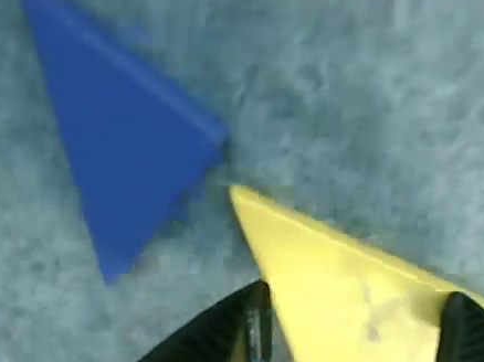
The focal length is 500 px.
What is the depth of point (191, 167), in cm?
9.8
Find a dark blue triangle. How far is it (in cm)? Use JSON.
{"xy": [118, 137], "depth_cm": 9.6}
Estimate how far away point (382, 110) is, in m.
0.10
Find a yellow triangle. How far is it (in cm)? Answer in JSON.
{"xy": [371, 302], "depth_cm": 11.2}
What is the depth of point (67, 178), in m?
0.11
